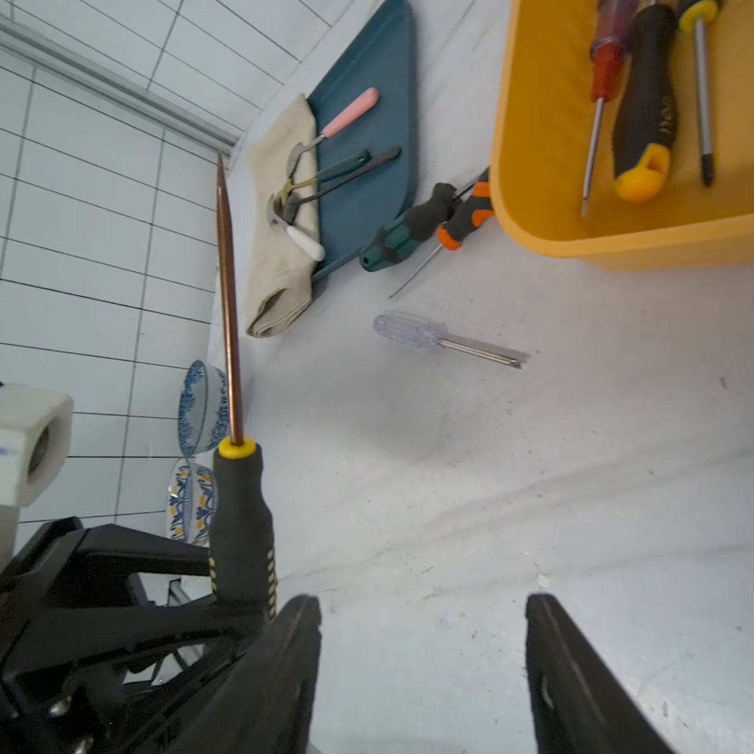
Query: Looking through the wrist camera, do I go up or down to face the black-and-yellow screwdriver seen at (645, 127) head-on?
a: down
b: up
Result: b
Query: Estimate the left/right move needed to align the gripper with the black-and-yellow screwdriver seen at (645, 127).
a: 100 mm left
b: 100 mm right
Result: b
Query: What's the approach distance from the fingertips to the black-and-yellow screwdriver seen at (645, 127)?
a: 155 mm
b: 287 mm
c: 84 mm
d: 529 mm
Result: a
